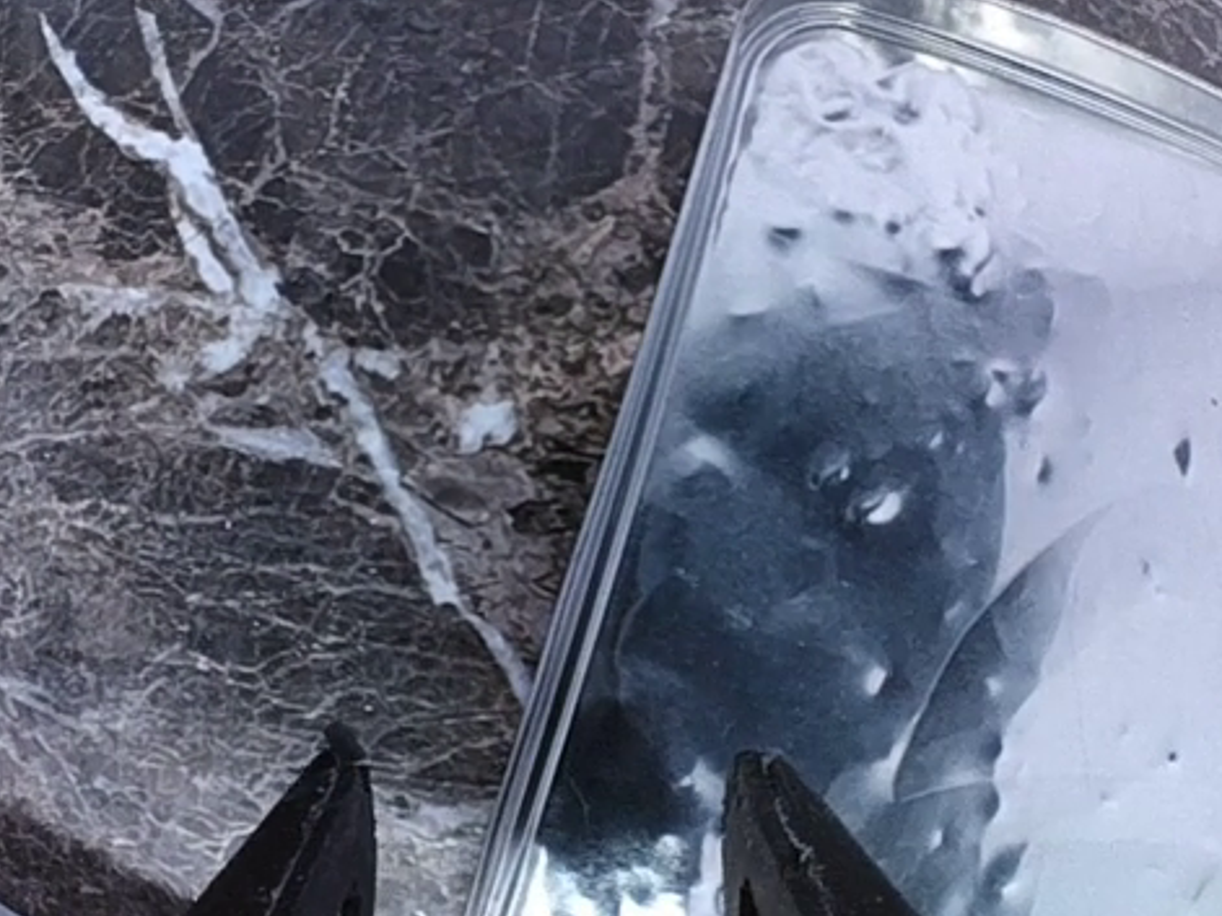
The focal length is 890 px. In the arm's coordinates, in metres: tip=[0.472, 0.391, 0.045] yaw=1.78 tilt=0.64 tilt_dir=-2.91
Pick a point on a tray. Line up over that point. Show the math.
Tray: at (994, 515)
Spot straight below the gripper: (554, 739)
Gap right in the picture ≈ 0.068 m
Gap up in the picture ≈ 0.031 m
Picture right, in the arm's axes = (cos(yaw), sin(yaw)) = (cos(1.78), sin(1.78)) = (-0.208, 0.978)
Picture up, in the arm's axes = (-sin(yaw), cos(yaw)) = (-0.978, -0.208)
Move = gap right × picture right + gap up × picture up = 0.068 × (-0.208, 0.978) + 0.031 × (-0.978, -0.208) = (-0.044, 0.060) m
Target = tip + move = (0.472, 0.391) + (-0.044, 0.060) = (0.428, 0.451) m
Length of the move = √((-0.044)² + 0.060²) = 0.074 m
Lined up already (within 0.02 m)? 0.074 ≥ 0.02, so no
